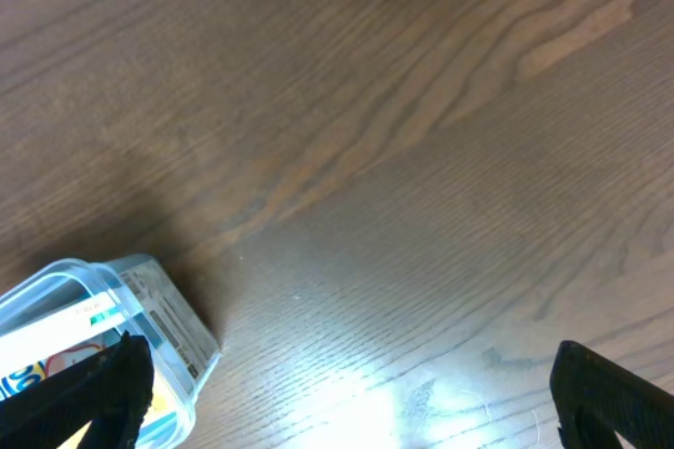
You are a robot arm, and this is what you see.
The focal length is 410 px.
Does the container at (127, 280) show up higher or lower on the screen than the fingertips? Higher
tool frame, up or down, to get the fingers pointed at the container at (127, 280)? Down
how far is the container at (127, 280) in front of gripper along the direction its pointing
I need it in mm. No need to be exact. Around 163 millimetres
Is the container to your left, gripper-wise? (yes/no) Yes
